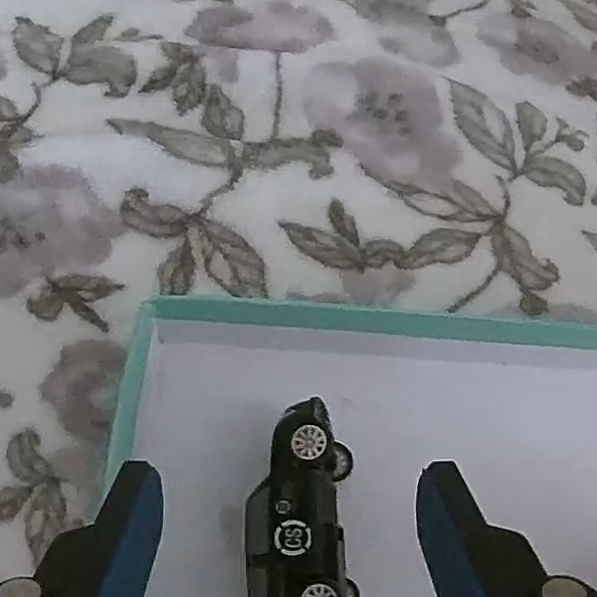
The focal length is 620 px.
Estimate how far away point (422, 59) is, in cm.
29.1
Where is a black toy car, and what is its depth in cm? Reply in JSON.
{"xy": [301, 592], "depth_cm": 15.5}
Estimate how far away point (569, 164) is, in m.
0.276
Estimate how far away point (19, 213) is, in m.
0.226
